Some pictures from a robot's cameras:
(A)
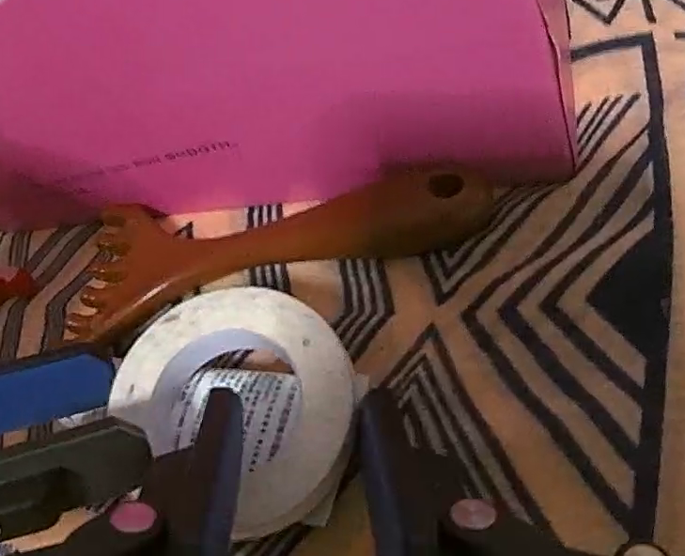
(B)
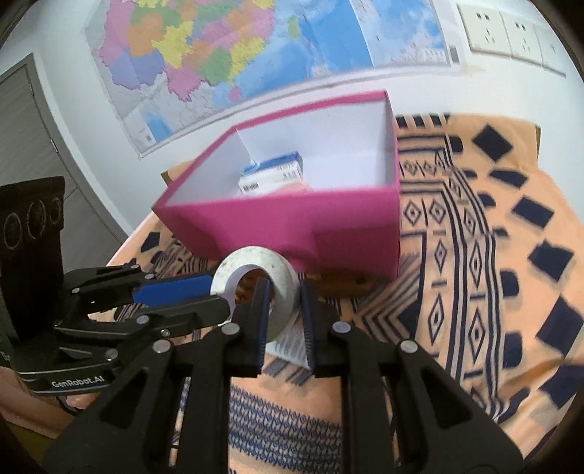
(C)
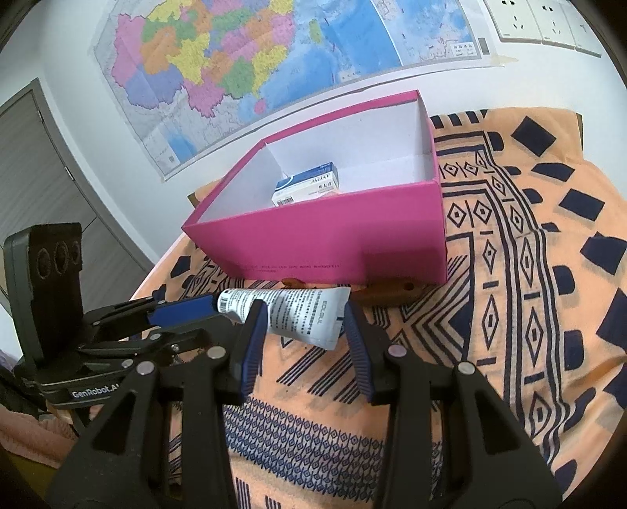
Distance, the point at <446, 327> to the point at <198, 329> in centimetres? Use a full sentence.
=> The actual distance between the point at <446, 327> and the point at <198, 329> is close to 17.5 cm.
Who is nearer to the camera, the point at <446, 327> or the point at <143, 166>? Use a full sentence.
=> Of the two, the point at <446, 327> and the point at <143, 166>, the one nearest the camera is the point at <446, 327>.
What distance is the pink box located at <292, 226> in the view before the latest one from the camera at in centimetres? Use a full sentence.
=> Seen from the camera, the pink box located at <292, 226> in the view before the latest one lies at a depth of 18.2 cm.
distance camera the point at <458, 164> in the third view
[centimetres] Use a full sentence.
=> The picture puts the point at <458, 164> in the third view at a depth of 29.0 cm.
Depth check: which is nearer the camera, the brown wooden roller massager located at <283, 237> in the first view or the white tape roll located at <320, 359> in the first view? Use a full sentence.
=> Of the brown wooden roller massager located at <283, 237> in the first view and the white tape roll located at <320, 359> in the first view, the lower depth value goes to the white tape roll.
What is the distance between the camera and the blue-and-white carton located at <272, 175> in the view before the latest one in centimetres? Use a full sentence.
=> As far as I can tell, the blue-and-white carton located at <272, 175> in the view before the latest one is 36.3 cm from the camera.
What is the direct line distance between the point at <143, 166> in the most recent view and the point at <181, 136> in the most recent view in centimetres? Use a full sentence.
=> Between the point at <143, 166> in the most recent view and the point at <181, 136> in the most recent view, the distance is 31.7 cm.
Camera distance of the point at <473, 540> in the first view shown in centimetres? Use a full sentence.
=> The camera sees the point at <473, 540> in the first view shown at a depth of 7.4 cm.
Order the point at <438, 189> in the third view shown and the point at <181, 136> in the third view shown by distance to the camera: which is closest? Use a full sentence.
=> Looking at the point at <438, 189> in the third view shown and the point at <181, 136> in the third view shown, what sits nearer the lens is the point at <438, 189> in the third view shown.
